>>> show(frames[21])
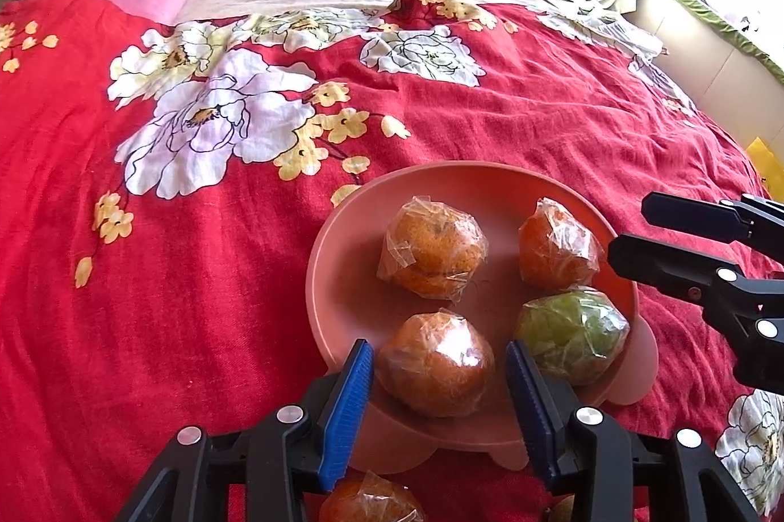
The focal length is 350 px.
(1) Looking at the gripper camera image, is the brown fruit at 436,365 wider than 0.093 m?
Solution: no
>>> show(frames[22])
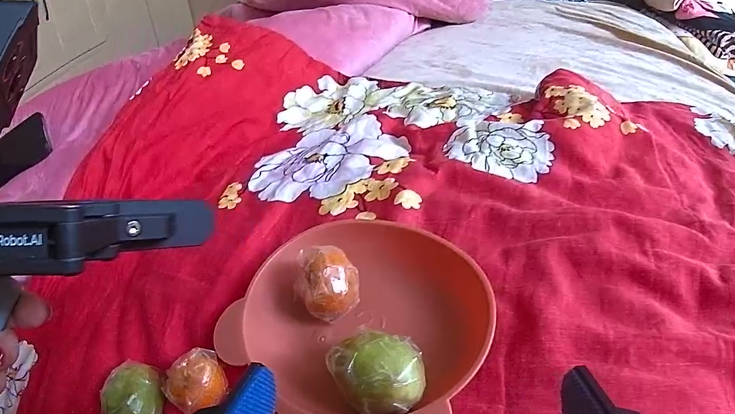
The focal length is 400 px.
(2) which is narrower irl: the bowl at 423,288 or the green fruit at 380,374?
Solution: green fruit
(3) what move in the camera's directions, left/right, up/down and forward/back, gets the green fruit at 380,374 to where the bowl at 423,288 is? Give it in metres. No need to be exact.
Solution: right by 0.02, up by 0.04, forward by 0.07
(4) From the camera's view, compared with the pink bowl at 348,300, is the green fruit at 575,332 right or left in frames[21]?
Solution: right
